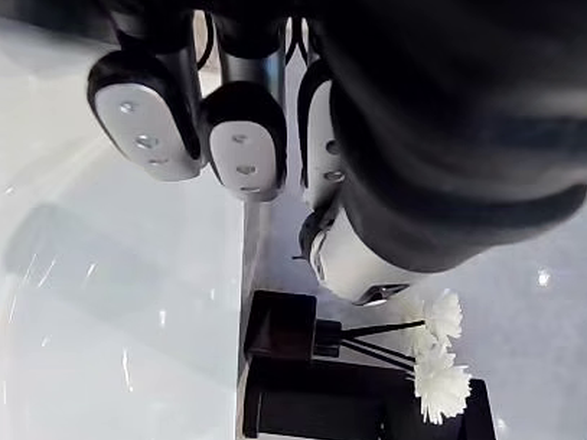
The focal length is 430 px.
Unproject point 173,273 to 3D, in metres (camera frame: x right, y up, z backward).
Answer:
(-0.048, -0.022, -0.184)

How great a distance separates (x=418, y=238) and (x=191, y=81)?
0.194ft

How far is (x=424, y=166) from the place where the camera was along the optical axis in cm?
6.6

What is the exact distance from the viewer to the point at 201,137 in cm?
10.3

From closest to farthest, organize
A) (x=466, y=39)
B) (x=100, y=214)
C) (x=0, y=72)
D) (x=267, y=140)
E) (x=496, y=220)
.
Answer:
(x=466, y=39)
(x=496, y=220)
(x=267, y=140)
(x=0, y=72)
(x=100, y=214)

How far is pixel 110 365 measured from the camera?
198 millimetres

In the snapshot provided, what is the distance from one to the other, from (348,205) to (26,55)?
0.112m

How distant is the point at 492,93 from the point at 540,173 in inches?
0.77

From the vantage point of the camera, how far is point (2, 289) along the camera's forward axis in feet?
0.614

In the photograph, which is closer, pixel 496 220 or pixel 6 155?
pixel 496 220

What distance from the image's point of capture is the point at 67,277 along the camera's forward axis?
0.187 meters

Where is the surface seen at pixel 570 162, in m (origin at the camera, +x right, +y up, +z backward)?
(0.042, 0.009, -0.064)

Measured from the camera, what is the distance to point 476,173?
2.51 inches

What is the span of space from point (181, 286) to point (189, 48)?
0.381 feet

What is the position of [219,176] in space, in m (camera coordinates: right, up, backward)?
(-0.018, 0.011, -0.112)

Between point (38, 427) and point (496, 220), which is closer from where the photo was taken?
point (496, 220)

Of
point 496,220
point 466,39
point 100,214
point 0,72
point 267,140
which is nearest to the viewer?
point 466,39

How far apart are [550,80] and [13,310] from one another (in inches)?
8.31

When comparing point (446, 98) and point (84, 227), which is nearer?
point (446, 98)

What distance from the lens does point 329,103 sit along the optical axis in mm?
80

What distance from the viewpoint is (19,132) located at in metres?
0.151

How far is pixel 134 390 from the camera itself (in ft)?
0.660

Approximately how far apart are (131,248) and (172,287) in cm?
2.3
